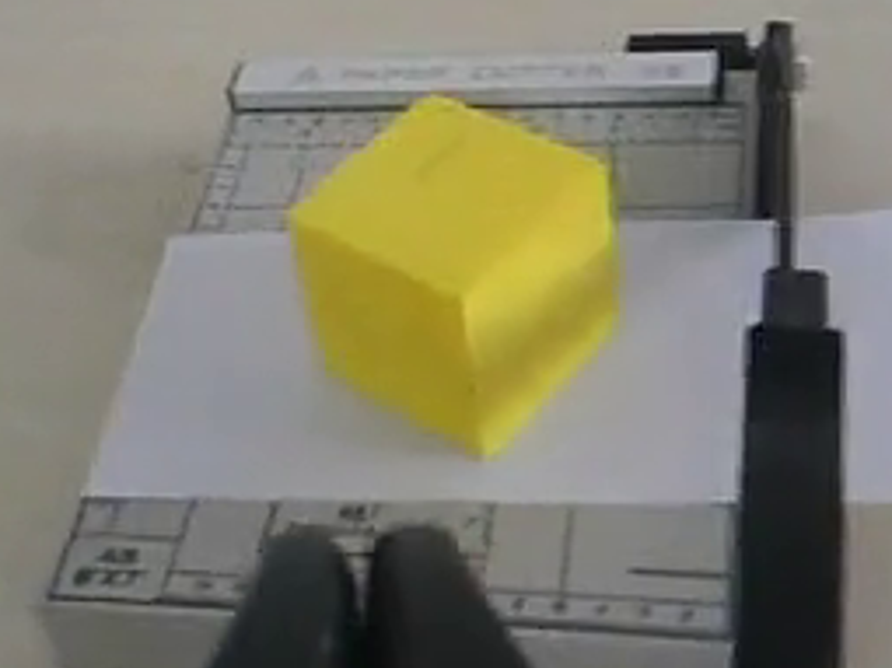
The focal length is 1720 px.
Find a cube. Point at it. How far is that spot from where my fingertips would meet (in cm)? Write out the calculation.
Where the fingertips would meet: at (360, 650), depth ~ 12.0 cm
Cube: at (456, 267), depth ~ 42.3 cm
Forward = object depth - fingertip depth = 42.3 - 12.0 = 30.3 cm
Right of the fingertips ~ 2.2 cm
Down from the fingertips ~ -1.4 cm
Distance = sqrt(forward**2 + right**2 + down**2) = sqrt(30.3**2 + 2.2**2 + (-1.4)**2) = 30.4 cm
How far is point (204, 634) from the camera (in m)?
0.439
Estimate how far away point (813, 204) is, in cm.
56.0
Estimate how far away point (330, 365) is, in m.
0.484
